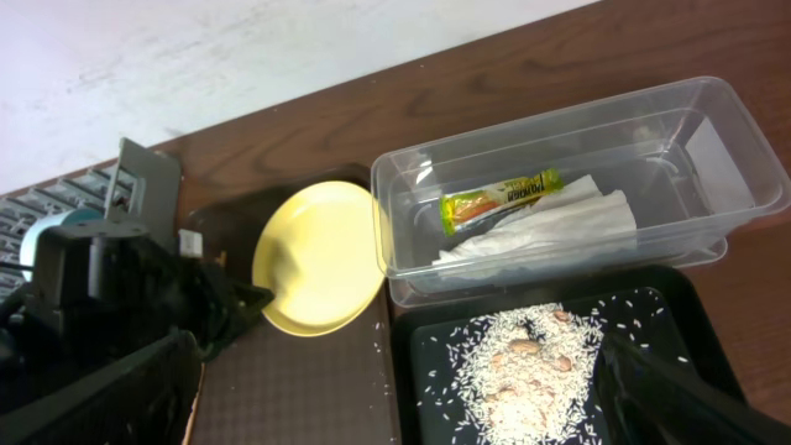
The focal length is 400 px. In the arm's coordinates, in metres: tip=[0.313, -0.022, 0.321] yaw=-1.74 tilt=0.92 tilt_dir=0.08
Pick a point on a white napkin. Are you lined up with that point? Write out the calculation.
White napkin: pixel (558, 229)
Spot straight below the gripper: (498, 405)
Error right in the image ~ 0.076 m
Error up in the image ~ 0.160 m
Image right, in the arm's axes = (cos(yaw), sin(yaw)) = (cos(-1.74), sin(-1.74)) = (-0.168, -0.986)
Image up, in the arm's axes = (-sin(yaw), cos(yaw)) = (0.986, -0.168)
Move = error right * image right + error up * image up = 0.076 * (-0.168, -0.986) + 0.160 * (0.986, -0.168) = (0.145, -0.102) m
Goal = tip + move = (0.313, -0.022) + (0.145, -0.102) = (0.458, -0.124) m
Length of the move = sqrt(0.145**2 + (-0.102)**2) = 0.177 m
Lined up (within 0.02 m)? 0.177 >= 0.02, so no
